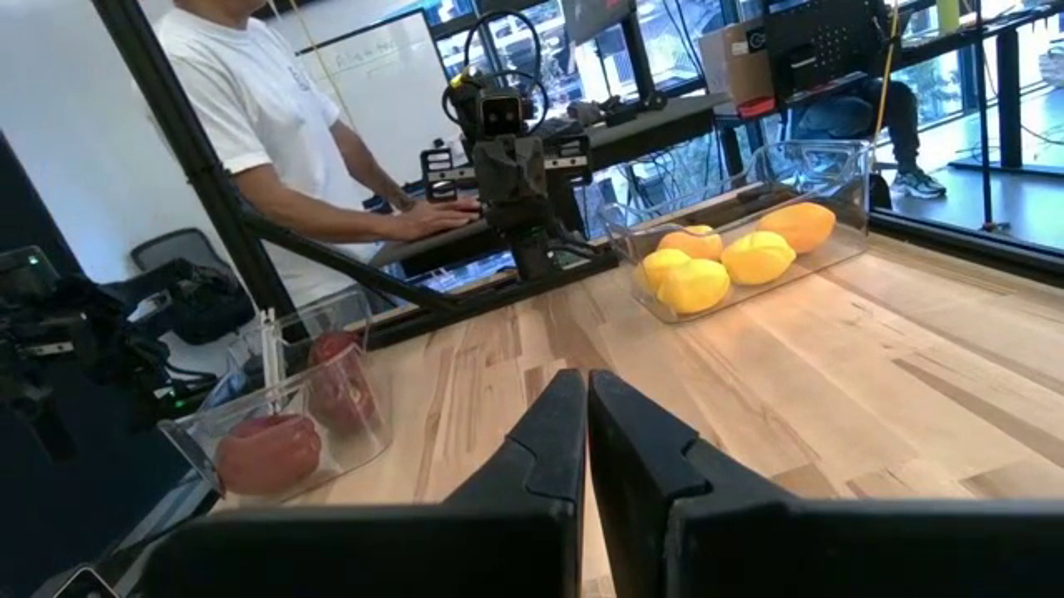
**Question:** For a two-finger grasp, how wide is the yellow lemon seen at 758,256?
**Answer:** ~60mm

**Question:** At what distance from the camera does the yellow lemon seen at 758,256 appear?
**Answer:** ~536mm

